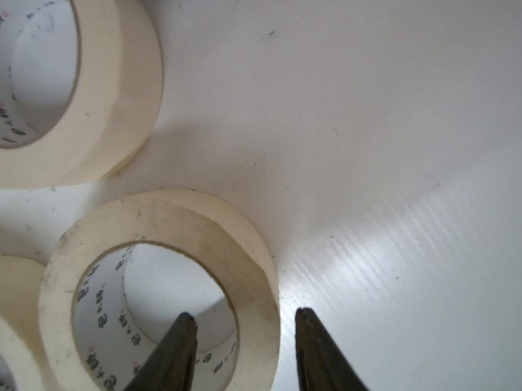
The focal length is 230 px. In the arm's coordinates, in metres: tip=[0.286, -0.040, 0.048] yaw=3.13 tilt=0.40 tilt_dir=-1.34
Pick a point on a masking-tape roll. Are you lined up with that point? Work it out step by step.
Masking-tape roll: at (185, 221)
Going straight down, the gripper lands at: (251, 329)
Gap right in the image: about -0.026 m
Gap up in the image: about 0.042 m
Image right, in the arm's axes = (cos(yaw), sin(yaw)) = (cos(3.13), sin(3.13)) = (-1.000, 0.012)
Image up, in the arm's axes = (-sin(yaw), cos(yaw)) = (-0.012, -1.000)
Move = gap right * image right + gap up * image up = -0.026 * (-1.000, 0.012) + 0.042 * (-0.012, -1.000) = (0.025, -0.042) m
Target = tip + move = (0.286, -0.040) + (0.025, -0.042) = (0.311, -0.082) m
Distance to move = sqrt(0.025^2 + (-0.042)^2) = 0.049 m
Lined up (within 0.02 m)? 0.049 >= 0.02, so no
